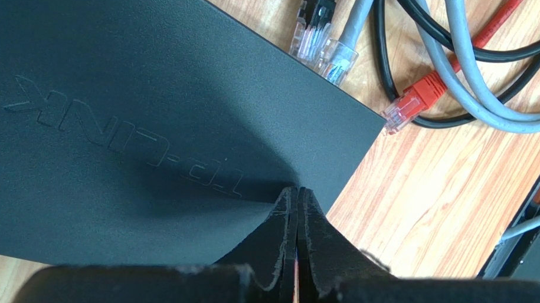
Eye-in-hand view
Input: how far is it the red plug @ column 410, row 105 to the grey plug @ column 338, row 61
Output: Roughly 0.048 metres.
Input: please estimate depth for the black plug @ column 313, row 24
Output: Roughly 0.140 metres.
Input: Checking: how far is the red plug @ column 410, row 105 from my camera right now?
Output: Roughly 0.171 metres.
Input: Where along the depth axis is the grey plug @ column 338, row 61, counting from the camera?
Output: Roughly 0.145 metres.
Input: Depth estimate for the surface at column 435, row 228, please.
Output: Roughly 0.233 metres.
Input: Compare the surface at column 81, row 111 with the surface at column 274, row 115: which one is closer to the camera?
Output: The surface at column 81, row 111.
